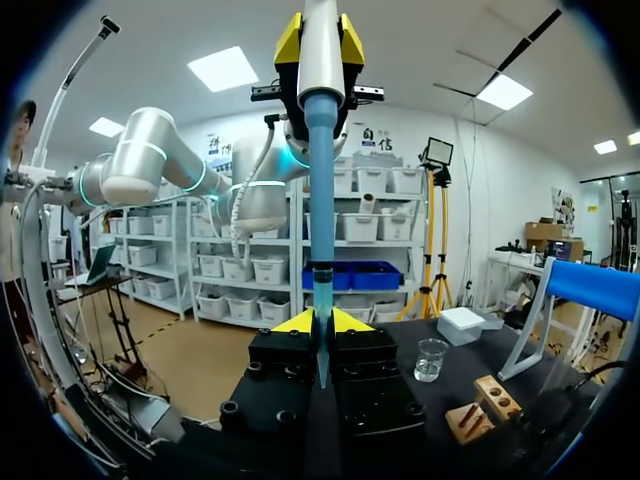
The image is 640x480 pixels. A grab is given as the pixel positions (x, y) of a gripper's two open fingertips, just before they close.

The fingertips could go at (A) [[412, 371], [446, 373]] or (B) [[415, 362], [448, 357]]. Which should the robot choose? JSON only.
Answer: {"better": "B", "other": "misses"}

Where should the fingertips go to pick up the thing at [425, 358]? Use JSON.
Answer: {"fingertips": [[410, 355], [448, 360]]}

